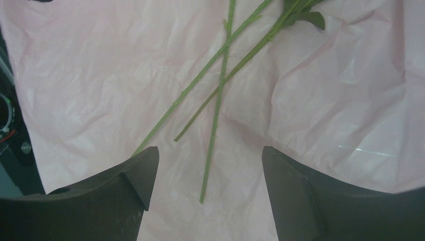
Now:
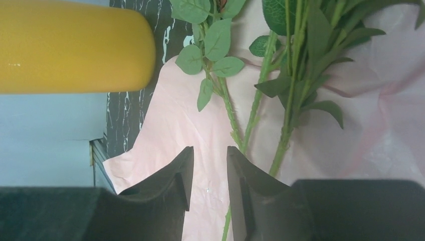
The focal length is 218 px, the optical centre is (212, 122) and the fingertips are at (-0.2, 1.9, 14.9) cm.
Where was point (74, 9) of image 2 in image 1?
out of view
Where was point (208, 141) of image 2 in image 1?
[186, 21]
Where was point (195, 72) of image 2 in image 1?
out of view
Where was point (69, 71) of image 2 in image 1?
out of view
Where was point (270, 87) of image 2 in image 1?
out of view
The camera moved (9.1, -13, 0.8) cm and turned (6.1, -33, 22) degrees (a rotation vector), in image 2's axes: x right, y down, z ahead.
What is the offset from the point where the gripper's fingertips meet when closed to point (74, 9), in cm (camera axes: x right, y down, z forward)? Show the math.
Match in image 1: out of view, so can't triangulate
Depth by eye ≈ 25.2 cm
Right of the camera ≈ -16.2 cm
Down from the camera ≈ -13.2 cm
From the fingertips = (right, down, depth) - fingertips = (-16.2, -13.2, 25.2) - (-0.2, 1.9, 14.9) = (-16.0, -15.1, 10.3) cm
If I closed now, would that point be between the fingertips? no
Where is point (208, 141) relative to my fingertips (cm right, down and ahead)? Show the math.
Match in image 1: (186, 21)
Lens distortion: small
With the camera's turn undone = (186, 21) rotated by (-6.1, 33, -22) degrees = (280, 36)
Parallax in y = 36 - 141 = -105 px
Pixels from centre = 36 - 122 = -86 px
Depth = (focal length · move down - pixels from centre · move ahead) / parallax = (218 · (-13) - (-86) · 0.8) / (-105) = (-2834 - (-68.8)) / (-105) = -2765.2 / (-105) = 26.3 cm
Right of the camera = (x - centre x) · depth / focal length = (208 - 212) · 26.3 / 218 = -0.5 cm
Down from the camera = (y - centre y) · depth / focal length = (141 - 122) · 26.3 / 218 = 2.3 cm
From the fingertips = (right, down, depth) - fingertips = (-0.5, 2.3, 26.3) - (-0.2, 1.9, 14.9) = (-0.3, 0.4, 11.4) cm
If I closed now, would that point be between the fingertips? no
